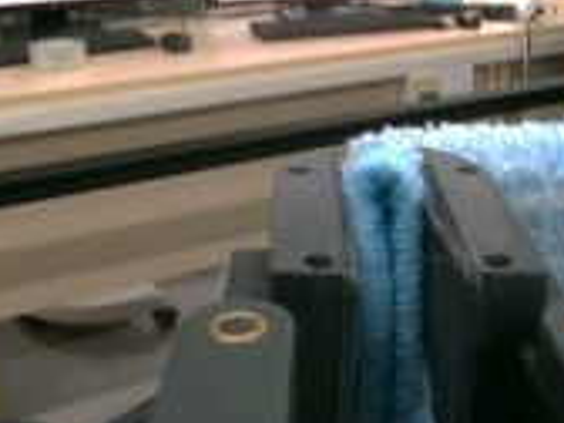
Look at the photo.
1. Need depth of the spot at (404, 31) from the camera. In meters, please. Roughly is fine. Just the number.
1.58
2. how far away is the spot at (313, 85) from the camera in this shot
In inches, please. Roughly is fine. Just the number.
56
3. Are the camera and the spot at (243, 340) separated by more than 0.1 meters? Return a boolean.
False
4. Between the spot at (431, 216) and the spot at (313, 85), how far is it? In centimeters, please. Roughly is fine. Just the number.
135
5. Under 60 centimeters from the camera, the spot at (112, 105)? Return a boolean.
False
